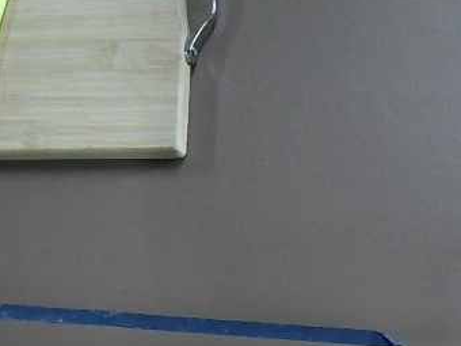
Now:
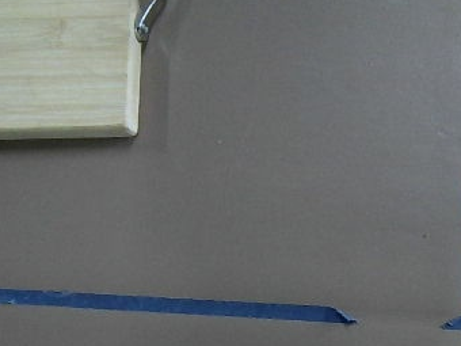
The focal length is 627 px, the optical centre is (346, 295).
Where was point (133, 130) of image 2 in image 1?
[182, 152]
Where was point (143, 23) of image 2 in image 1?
[193, 46]
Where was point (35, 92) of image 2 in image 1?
[86, 114]
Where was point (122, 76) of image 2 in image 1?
[172, 99]
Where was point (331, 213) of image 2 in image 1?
[378, 237]
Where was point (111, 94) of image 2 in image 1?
[161, 116]
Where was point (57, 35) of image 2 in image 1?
[108, 57]
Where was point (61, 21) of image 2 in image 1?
[113, 43]
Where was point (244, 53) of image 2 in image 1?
[293, 77]
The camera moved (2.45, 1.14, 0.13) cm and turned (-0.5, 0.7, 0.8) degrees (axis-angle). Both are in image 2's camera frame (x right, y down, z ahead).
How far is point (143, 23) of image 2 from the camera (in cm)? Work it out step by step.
Same point in image 1: (193, 46)
Lens distortion: small
Corrected for the turn = (193, 46) rotated by (0.5, -0.7, -0.8) degrees = (181, 41)
Parallax in x = 181 - 143 = 38 px
Pixels from centre = 181 - 346 = -165 px
Depth = (focal length · move right - pixels from centre · move ahead) / parallax = (627 · 2.45 - (-165) · 0.13) / 38 = (1536.15 - (-21.45)) / 38 = 1557.6 / 38 = 41.0 cm
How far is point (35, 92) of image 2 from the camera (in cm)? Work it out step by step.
Same point in image 1: (86, 114)
Lens distortion: small
Corrected for the turn = (86, 114) rotated by (0.5, -0.7, -0.8) degrees = (74, 111)
Parallax in x = 74 - 35 = 39 px
Pixels from centre = 74 - 346 = -272 px
Depth = (focal length · move right - pixels from centre · move ahead) / parallax = (627 · 2.45 - (-272) · 0.13) / 39 = (1536.15 - (-35.36)) / 39 = 1571.51 / 39 = 40.3 cm
